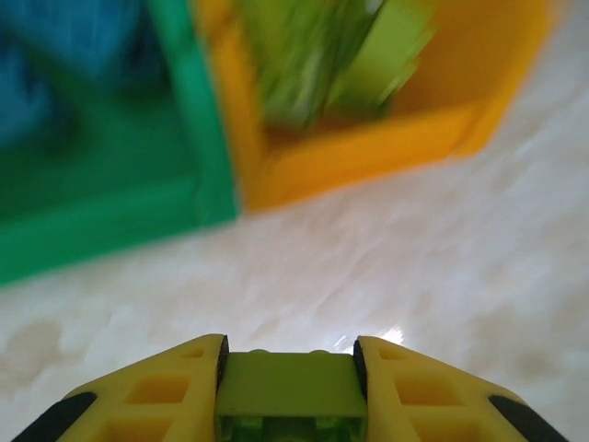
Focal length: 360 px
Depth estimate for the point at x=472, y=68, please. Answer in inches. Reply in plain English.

From the viewpoint of this photo, the point at x=472, y=68 is 6.0in away.

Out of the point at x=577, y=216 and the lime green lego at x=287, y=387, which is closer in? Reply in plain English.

Of the point at x=577, y=216 and the lime green lego at x=287, y=387, the lower depth value goes to the lime green lego at x=287, y=387.

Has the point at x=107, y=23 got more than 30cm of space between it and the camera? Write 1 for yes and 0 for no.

0

